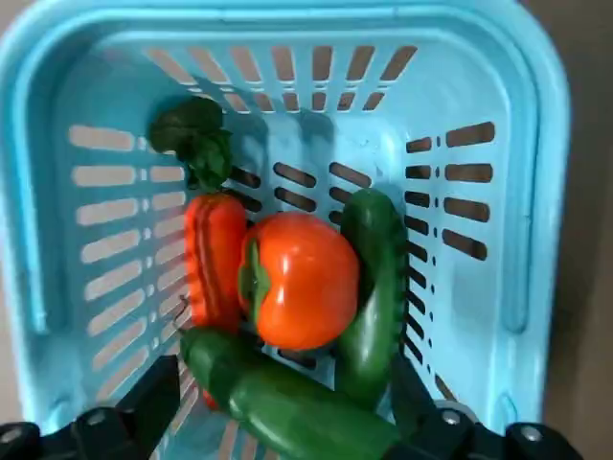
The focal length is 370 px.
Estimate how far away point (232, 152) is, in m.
0.27
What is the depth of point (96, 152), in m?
0.16
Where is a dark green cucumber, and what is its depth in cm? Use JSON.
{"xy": [309, 422], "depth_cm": 21.8}
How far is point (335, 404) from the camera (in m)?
0.23
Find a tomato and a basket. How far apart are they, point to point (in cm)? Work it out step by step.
Tomato: pixel (299, 265), depth ~ 20.8 cm
Basket: pixel (428, 103), depth ~ 20.0 cm
Gap across the image ~ 11.3 cm
Depth gap = 20.8 - 20.0 = 0.8 cm
Straight-line distance = sqrt(gap across the image**2 + depth gap**2) = sqrt(11.3**2 + 0.8**2) = 11.3 cm
